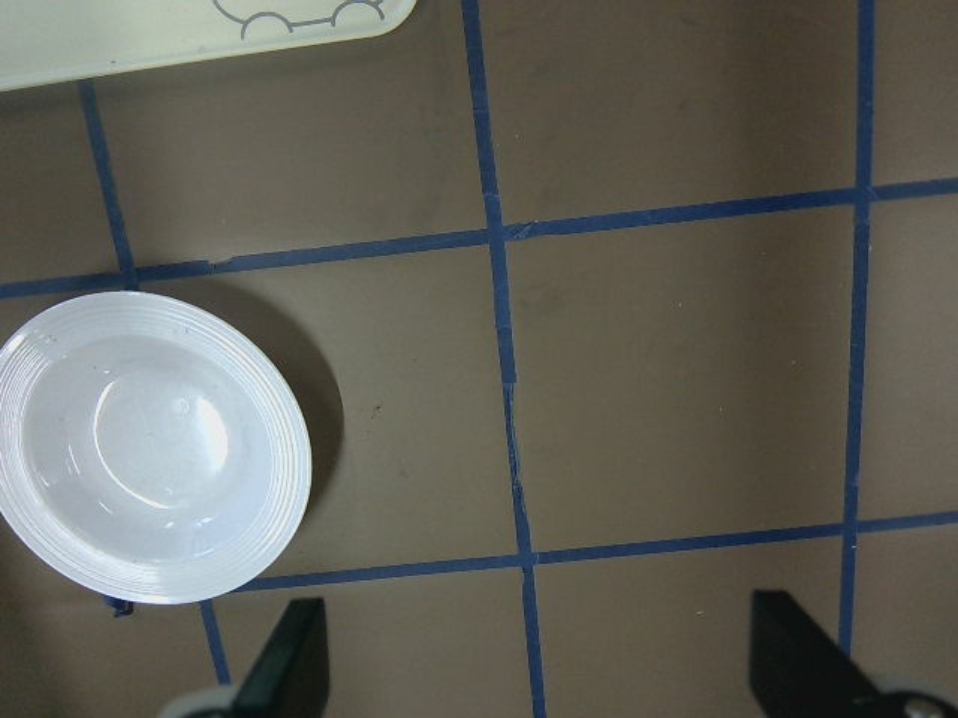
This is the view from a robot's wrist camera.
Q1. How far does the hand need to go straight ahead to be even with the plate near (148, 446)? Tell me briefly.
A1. 325 mm from the fingertips.

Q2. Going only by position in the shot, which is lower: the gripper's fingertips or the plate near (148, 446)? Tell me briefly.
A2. The gripper's fingertips are lower in the shot.

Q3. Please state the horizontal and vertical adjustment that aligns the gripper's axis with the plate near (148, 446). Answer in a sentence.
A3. It's 248 mm left and 34 mm down.

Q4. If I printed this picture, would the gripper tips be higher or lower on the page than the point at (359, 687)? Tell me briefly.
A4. In the picture, the gripper tips appear higher than the point at (359, 687).

